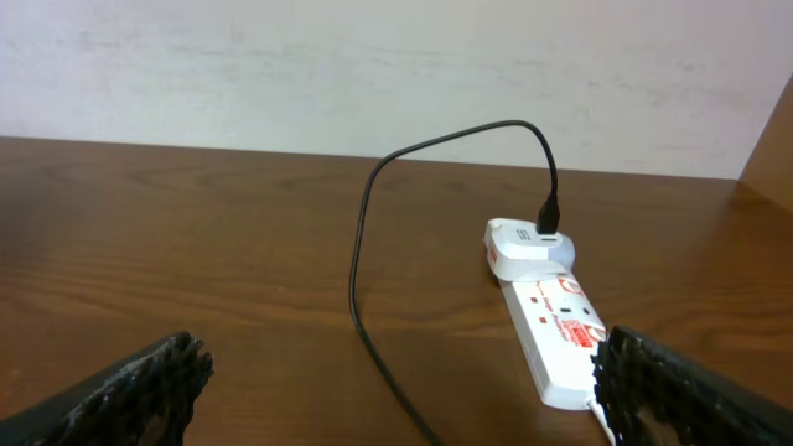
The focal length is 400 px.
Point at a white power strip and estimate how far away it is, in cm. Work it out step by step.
Position in the image: (558, 322)
Opposite edges: (518, 220), (590, 409)
Span in the image = sqrt((590 - 518)^2 + (409 - 220)^2) = 202 px
Physical span: about 15.8 cm
Distance = focal length * physical span / span in the image = 400 * 15.8 / 202 = 31.3 cm
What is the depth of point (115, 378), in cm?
6.5
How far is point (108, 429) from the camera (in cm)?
6.2
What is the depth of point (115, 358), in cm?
28.1
